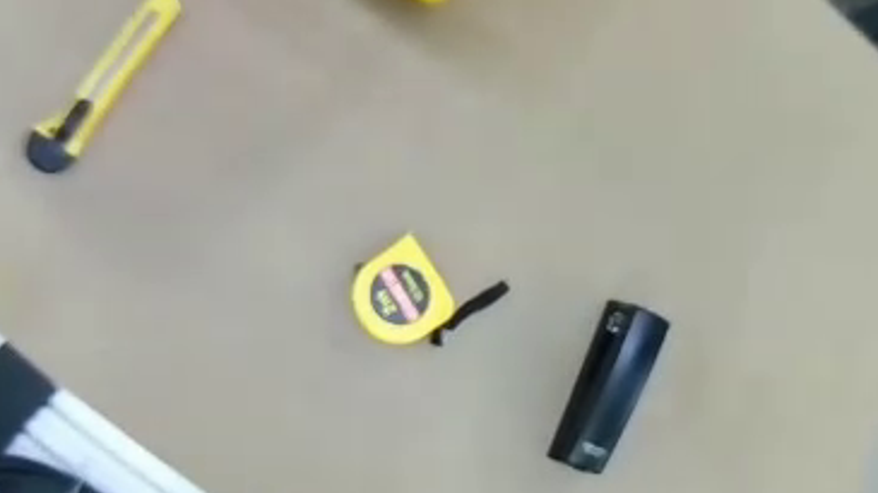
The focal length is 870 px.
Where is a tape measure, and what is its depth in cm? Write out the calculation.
Location: (400, 294)
Edge pixels: (371, 257), (427, 338)
Size in the image = √((427 − 371)² + (338 − 257)²) = 98 px
Actual size ≈ 6.2 cm
Depth = focal length × actual size / size in the image = 870 × 6.2 / 98 = 55.0 cm
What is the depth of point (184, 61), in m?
0.531
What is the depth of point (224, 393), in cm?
52.4
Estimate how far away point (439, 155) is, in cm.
58.3
